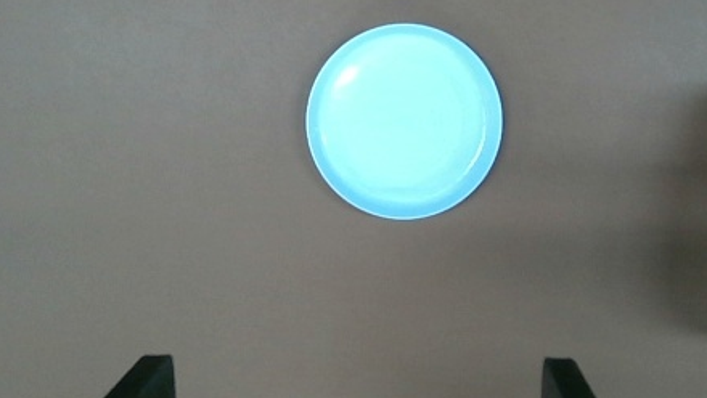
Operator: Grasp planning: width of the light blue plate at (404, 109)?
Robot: Approx. 185 mm.
